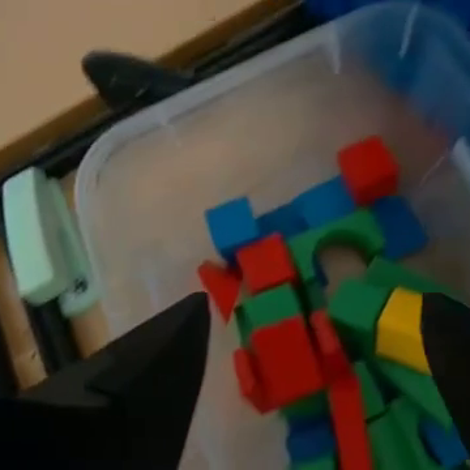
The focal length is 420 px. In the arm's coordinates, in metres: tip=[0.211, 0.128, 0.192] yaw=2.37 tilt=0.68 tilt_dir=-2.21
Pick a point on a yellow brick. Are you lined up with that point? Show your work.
Yellow brick: at (398, 334)
Going straight down, the gripper lands at: (325, 347)
Offset right in the image ≈ 0.040 m
Offset up in the image ≈ 0.007 m
Image right, in the arm's axes = (cos(yaw), sin(yaw)) = (cos(2.37), sin(2.37)) = (-0.717, 0.697)
Image up, in the arm's axes = (-sin(yaw), cos(yaw)) = (-0.697, -0.717)
Move = offset right × image right + offset up × image up = 0.040 × (-0.717, 0.697) + 0.007 × (-0.697, -0.717) = (-0.034, 0.023) m
Goal = tip + move = (0.211, 0.128) + (-0.034, 0.023) = (0.177, 0.151) m
Length of the move = √((-0.034)² + 0.023²) = 0.041 m
Lined up (within 0.02 m)? 0.041 ≥ 0.02, so no
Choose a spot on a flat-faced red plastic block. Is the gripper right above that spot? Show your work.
Flat-faced red plastic block: at (280, 341)
Going straight down, the gripper lands at: (325, 347)
Offset right in the image ≈ -0.025 m
Offset up in the image ≈ 0.004 m
Image right, in the arm's axes = (cos(yaw), sin(yaw)) = (cos(2.37), sin(2.37)) = (-0.717, 0.697)
Image up, in the arm's axes = (-sin(yaw), cos(yaw)) = (-0.697, -0.717)
Move = offset right × image right + offset up × image up = -0.025 × (-0.717, 0.697) + 0.004 × (-0.697, -0.717) = (0.015, -0.020) m
Goal = tip + move = (0.211, 0.128) + (0.015, -0.020) = (0.226, 0.108) m
Length of the move = √(0.015² + (-0.020)²) = 0.025 m
Lined up (within 0.02 m)? 0.025 ≥ 0.02, so no
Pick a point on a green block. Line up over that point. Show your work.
Green block: at (354, 230)
Going straight down, the gripper lands at: (325, 347)
Offset right in the image ≈ 0.022 m
Offset up in the image ≈ 0.077 m
Image right, in the arm's axes = (cos(yaw), sin(yaw)) = (cos(2.37), sin(2.37)) = (-0.717, 0.697)
Image up, in the arm's axes = (-sin(yaw), cos(yaw)) = (-0.697, -0.717)
Move = offset right × image right + offset up × image up = 0.022 × (-0.717, 0.697) + 0.077 × (-0.697, -0.717) = (-0.069, -0.040) m
Goal = tip + move = (0.211, 0.128) + (-0.069, -0.040) = (0.142, 0.088) m
Length of the move = √((-0.069)² + (-0.040)²) = 0.080 m
Lined up before moving (within 0.02 m)? 0.080 ≥ 0.02, so no
